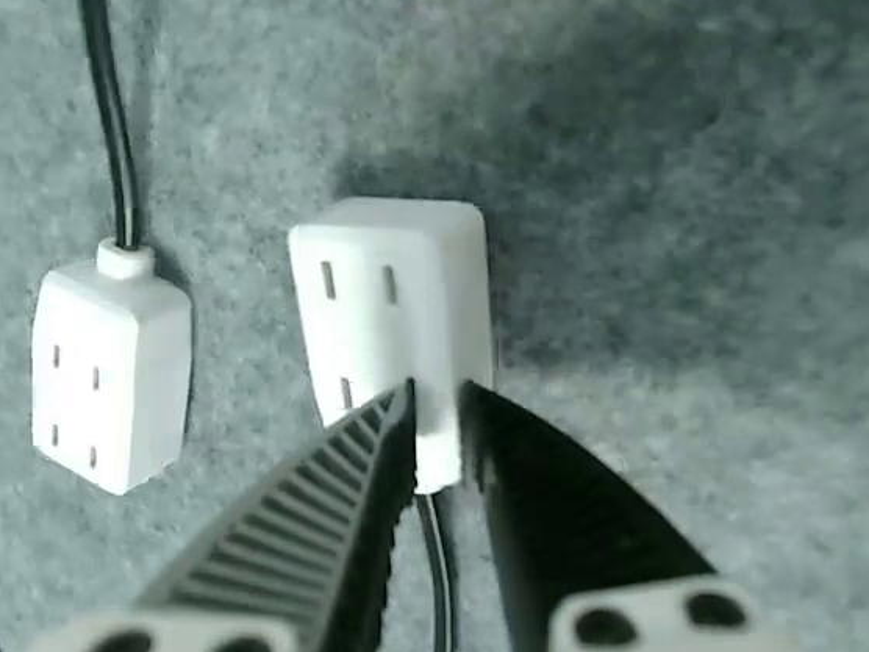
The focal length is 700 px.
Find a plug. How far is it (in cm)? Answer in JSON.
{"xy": [111, 326], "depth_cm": 17.8}
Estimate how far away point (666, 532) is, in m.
0.089
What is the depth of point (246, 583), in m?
0.082
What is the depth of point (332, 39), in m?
0.146
